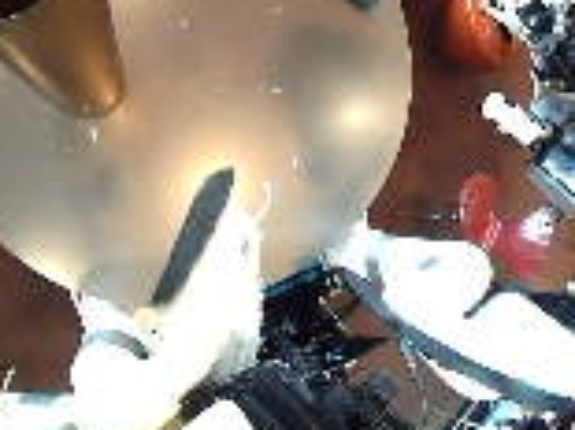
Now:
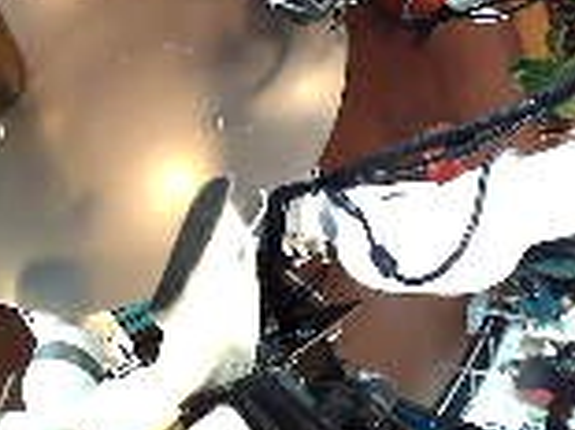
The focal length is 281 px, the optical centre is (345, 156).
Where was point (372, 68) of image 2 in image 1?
[423, 110]
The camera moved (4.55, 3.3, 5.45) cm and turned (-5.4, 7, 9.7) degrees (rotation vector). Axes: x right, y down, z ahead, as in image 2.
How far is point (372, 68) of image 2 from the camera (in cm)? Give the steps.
In image 1: (423, 110)
Lens distortion: small
Without the rotation = (423, 110) rotated by (5.4, -7, -9.7) degrees = (378, 74)
Shift in x = 378 - 372 = 6 px, too small to triangulate
Depth ≈ 180.3 cm
